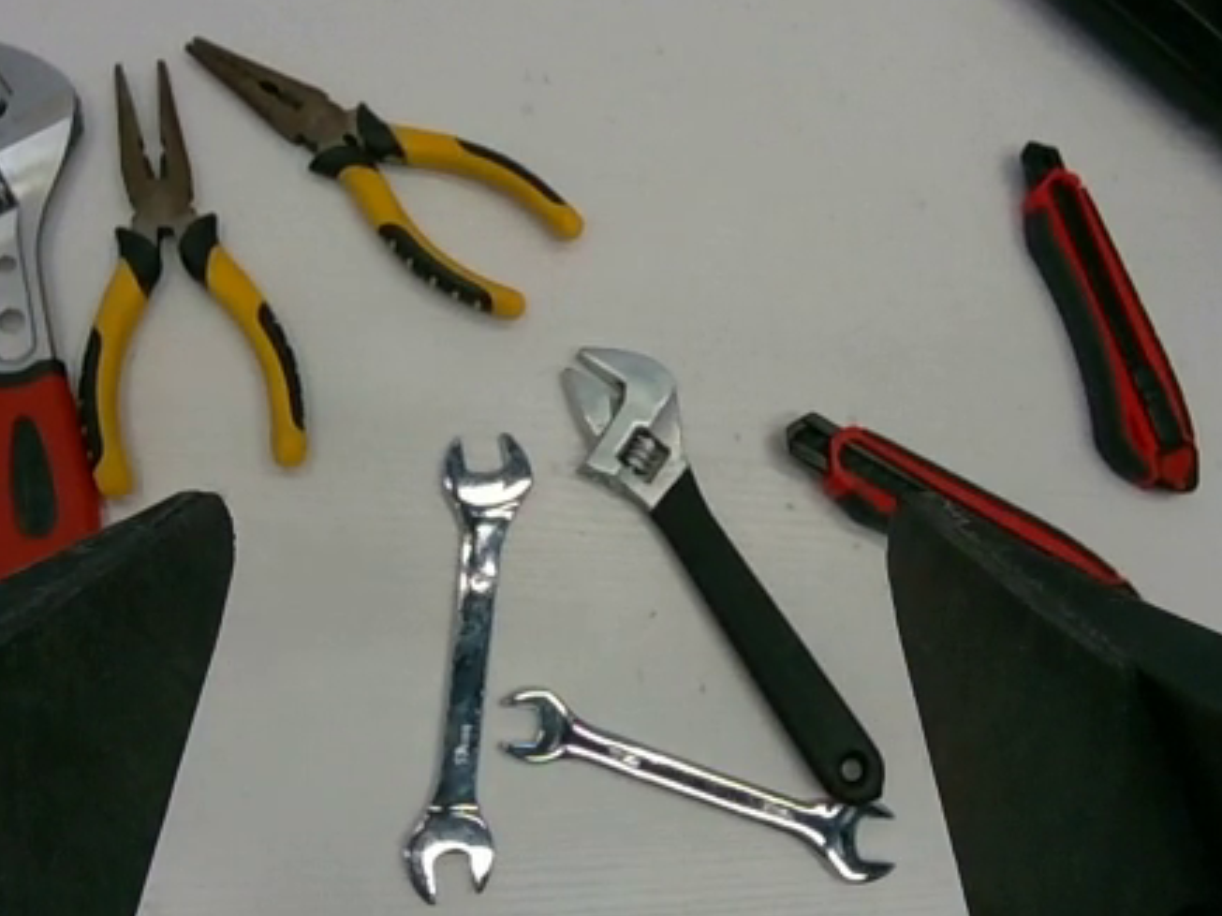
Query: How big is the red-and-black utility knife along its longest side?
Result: 15.5 cm
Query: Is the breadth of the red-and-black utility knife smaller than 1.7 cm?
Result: no
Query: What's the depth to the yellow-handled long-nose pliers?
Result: 41.8 cm
